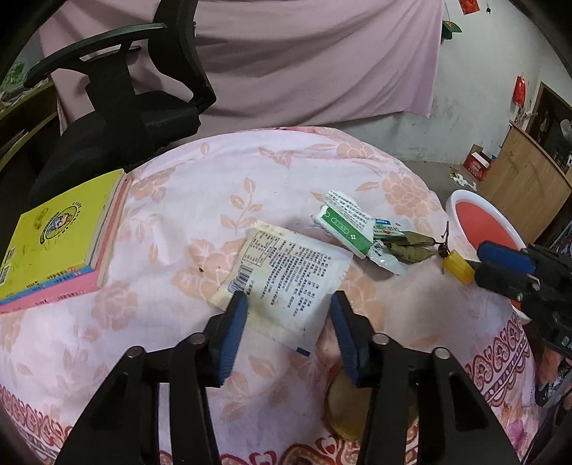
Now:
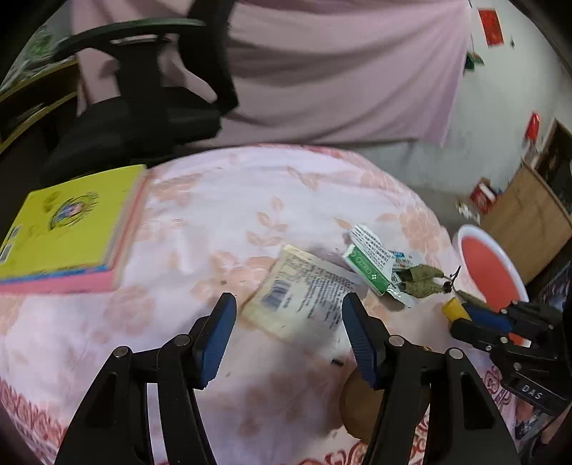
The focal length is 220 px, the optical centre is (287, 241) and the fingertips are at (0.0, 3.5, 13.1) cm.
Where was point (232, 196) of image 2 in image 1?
[205, 184]
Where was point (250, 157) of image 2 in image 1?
[221, 144]
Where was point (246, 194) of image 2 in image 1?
[218, 180]
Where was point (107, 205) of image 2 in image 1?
[89, 211]
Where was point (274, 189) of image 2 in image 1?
[246, 171]
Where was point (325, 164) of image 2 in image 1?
[298, 141]
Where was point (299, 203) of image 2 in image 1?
[273, 181]
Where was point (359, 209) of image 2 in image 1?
[337, 181]
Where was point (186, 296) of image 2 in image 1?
[166, 287]
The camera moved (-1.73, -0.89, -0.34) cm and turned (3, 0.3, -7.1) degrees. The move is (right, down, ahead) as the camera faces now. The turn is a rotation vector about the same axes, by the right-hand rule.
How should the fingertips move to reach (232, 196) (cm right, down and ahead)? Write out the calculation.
In image 1: (205, 184)
Lens distortion: too large to triangulate
Depth by eye ≈ 16.9 cm
Right of the camera ≈ -4.3 cm
Down from the camera ≈ -3.6 cm
From the fingertips = (right, down, depth) - fingertips = (-4.3, -3.6, 16.9) - (0.0, 3.5, 13.1) = (-4.3, -7.1, 3.8) cm
Would the fingertips close on that exact spot? no
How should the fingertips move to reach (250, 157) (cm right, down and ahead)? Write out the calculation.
In image 1: (221, 144)
Lens distortion: too large to triangulate
Depth by eye ≈ 19.7 cm
Right of the camera ≈ -3.5 cm
Down from the camera ≈ -8.0 cm
From the fingertips = (right, down, depth) - fingertips = (-3.5, -8.0, 19.7) - (0.0, 3.5, 13.1) = (-3.5, -11.5, 6.6) cm
Would the fingertips close on that exact spot? no
